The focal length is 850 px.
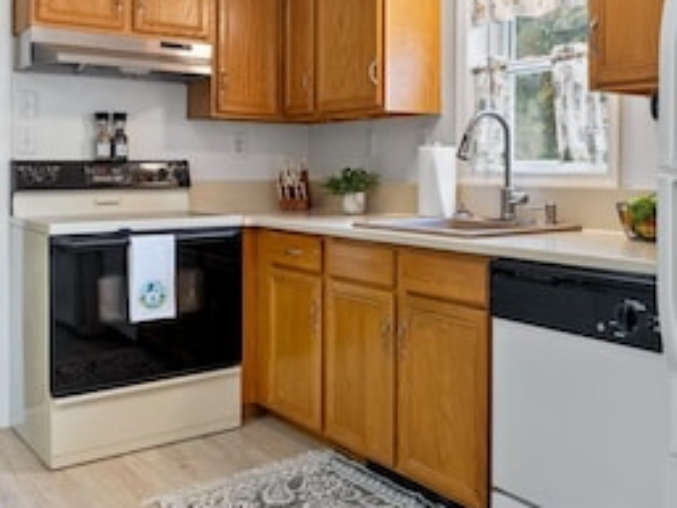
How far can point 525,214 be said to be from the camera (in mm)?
3240

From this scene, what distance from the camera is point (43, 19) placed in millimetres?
3563

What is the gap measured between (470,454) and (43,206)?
2270 mm

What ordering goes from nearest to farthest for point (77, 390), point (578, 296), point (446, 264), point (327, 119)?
point (578, 296), point (446, 264), point (77, 390), point (327, 119)

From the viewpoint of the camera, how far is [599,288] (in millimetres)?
2093

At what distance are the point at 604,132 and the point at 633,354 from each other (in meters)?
1.22

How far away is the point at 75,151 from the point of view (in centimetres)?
402

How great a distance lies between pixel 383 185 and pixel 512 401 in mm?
1828

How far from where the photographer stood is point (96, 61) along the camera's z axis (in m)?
3.61

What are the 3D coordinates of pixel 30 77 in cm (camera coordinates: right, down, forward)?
(-133, -78, 387)

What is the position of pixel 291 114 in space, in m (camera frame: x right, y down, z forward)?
(-0.21, -0.68, 4.15)

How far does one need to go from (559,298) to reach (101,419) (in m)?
1.98

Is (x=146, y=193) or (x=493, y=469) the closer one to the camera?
(x=493, y=469)

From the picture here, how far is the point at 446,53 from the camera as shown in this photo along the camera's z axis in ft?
12.0

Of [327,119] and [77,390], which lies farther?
[327,119]

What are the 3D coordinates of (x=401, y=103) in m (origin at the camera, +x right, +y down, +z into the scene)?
(0.28, -0.64, 3.60)

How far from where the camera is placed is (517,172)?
11.0 feet

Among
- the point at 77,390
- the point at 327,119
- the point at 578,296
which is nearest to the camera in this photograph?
the point at 578,296

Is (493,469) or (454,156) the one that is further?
(454,156)

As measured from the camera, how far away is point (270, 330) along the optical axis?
12.0 ft

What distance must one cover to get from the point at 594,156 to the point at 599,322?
1132 millimetres

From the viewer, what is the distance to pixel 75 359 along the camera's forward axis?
333 centimetres

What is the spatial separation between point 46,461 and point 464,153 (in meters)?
2.02
